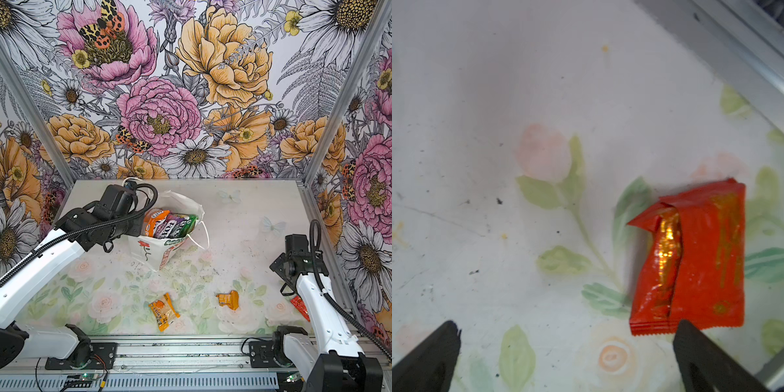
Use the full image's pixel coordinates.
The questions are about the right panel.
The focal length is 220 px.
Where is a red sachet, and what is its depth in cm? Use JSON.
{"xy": [696, 261], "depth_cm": 14.1}
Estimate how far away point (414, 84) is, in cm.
17.7
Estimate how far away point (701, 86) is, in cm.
15.7
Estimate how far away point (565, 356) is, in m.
0.180
